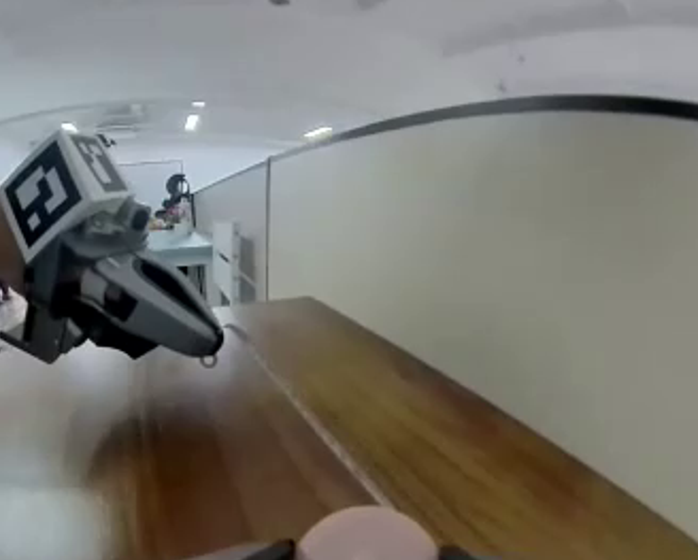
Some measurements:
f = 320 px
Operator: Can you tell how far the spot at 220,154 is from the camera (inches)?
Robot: Approximately 184.3 inches.
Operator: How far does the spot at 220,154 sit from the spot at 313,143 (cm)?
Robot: Estimated: 476.5 centimetres.
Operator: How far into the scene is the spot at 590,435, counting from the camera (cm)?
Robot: It's roughly 18.4 centimetres from the lens.
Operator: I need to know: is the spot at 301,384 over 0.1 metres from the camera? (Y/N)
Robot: Y.
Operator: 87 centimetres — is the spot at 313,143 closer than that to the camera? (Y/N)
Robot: Y.
